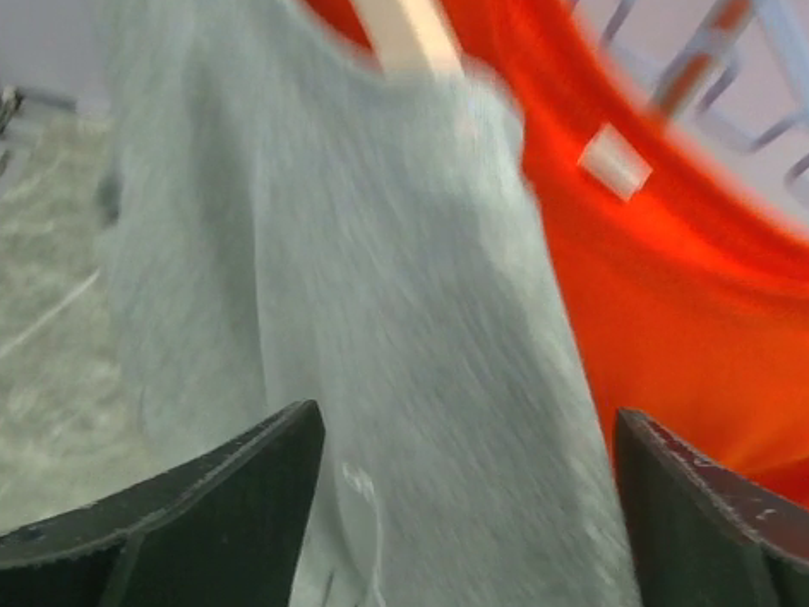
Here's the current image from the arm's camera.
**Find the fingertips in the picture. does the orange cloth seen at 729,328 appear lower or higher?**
Higher.

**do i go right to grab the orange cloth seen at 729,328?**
yep

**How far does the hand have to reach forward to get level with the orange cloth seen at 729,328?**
10.0 cm.

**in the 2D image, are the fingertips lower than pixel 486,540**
Nope.

